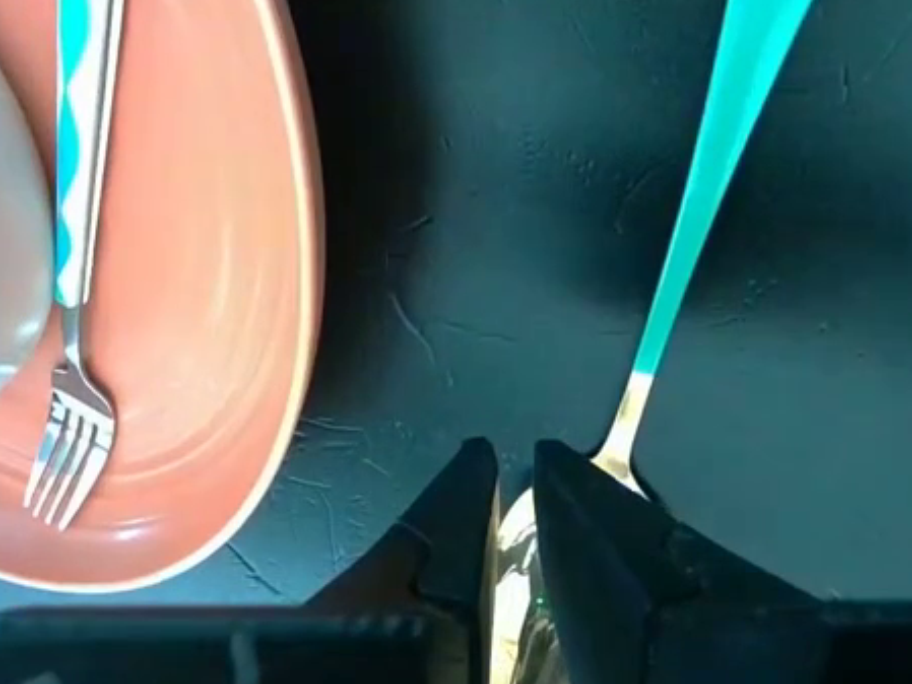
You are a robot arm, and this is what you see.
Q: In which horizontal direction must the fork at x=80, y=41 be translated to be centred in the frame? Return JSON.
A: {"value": "right"}
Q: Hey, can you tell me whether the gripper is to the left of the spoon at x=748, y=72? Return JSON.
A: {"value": true}
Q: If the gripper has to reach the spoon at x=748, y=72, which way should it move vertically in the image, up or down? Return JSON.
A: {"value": "up"}
